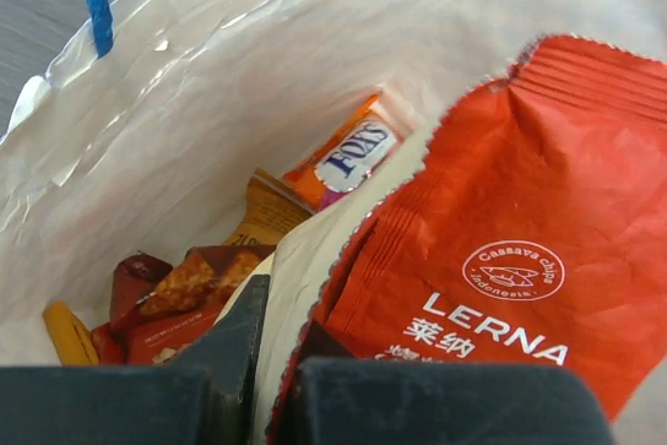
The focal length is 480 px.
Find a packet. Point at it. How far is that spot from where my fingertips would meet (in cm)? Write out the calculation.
Where the fingertips would meet: pixel (267, 287), depth ≈ 14.9 cm
Packet: pixel (370, 135), depth ≈ 31.3 cm
Ahead = object depth − fingertip depth = 31.3 − 14.9 = 16.4 cm
Right of the fingertips ≈ 6.5 cm
Down from the fingertips ≈ -8.0 cm
Distance = √(ahead² + right² + down²) = √(16.4² + 6.5² + (-8.0)²) = 19.4 cm
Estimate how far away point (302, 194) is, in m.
0.316
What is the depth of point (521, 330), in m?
0.133
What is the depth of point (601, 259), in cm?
13.0
